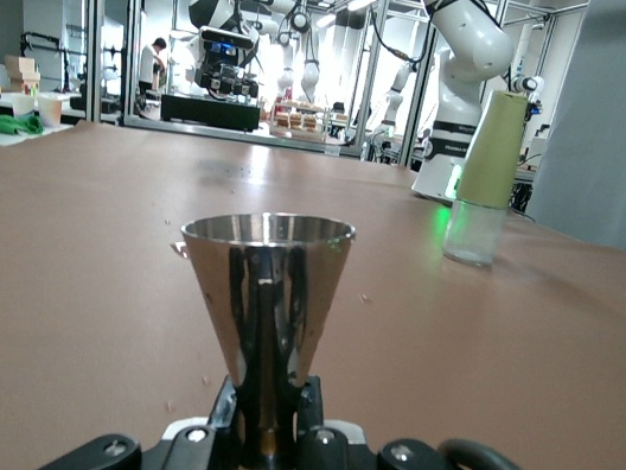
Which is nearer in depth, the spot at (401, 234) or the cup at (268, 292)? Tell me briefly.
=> The cup at (268, 292) is closer to the camera.
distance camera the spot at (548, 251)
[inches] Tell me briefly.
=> Maybe 31.5 inches.
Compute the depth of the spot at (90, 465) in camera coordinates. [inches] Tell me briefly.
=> The depth is 3.8 inches.
